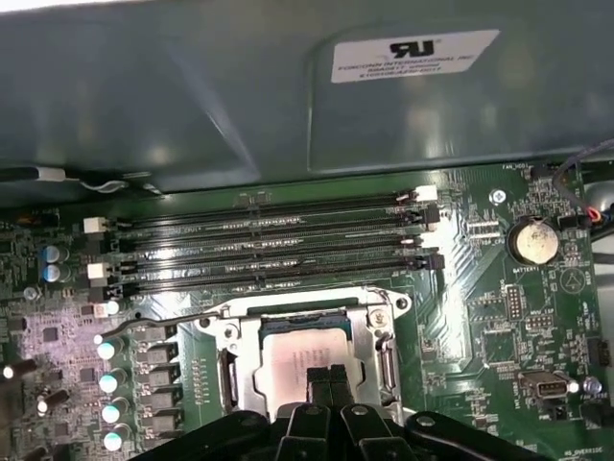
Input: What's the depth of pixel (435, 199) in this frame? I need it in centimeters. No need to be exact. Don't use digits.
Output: seventeen centimetres
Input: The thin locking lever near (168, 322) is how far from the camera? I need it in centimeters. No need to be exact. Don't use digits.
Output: eighteen centimetres
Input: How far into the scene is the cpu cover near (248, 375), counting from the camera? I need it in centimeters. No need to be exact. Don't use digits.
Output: seventeen centimetres
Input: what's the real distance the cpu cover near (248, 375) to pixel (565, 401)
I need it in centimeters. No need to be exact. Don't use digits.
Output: fifteen centimetres
